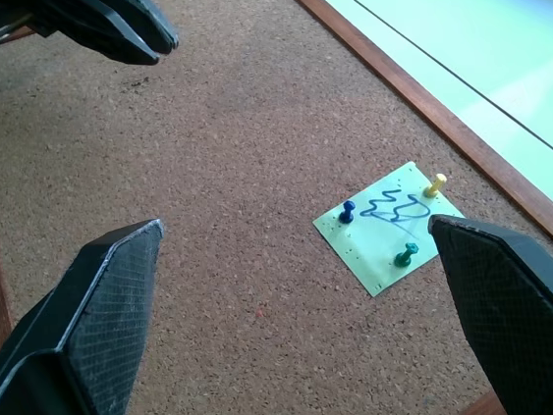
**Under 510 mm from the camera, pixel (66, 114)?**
yes

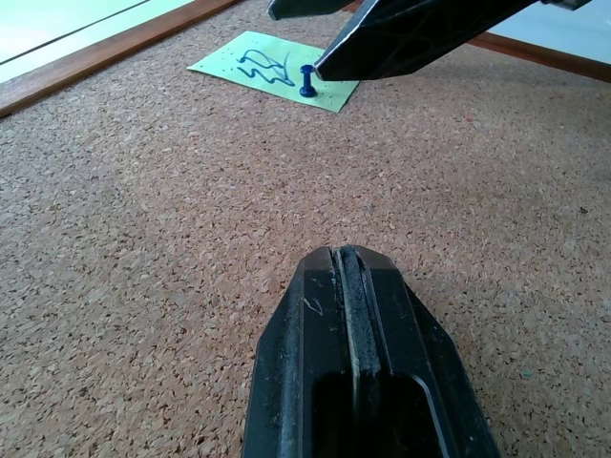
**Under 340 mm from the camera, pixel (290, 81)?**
yes

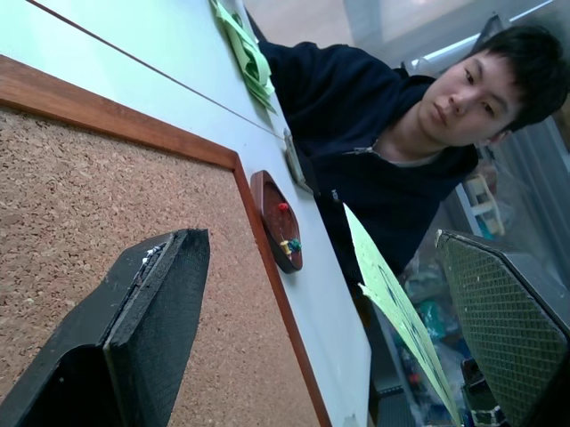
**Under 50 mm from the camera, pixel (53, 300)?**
no

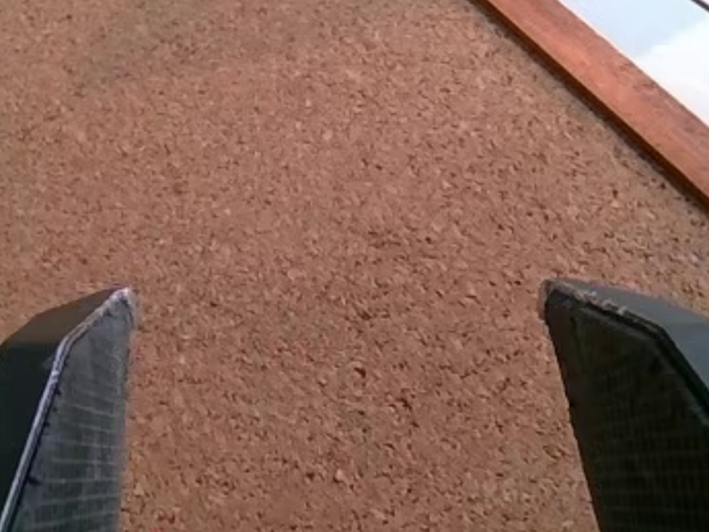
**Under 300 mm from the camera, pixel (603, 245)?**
yes

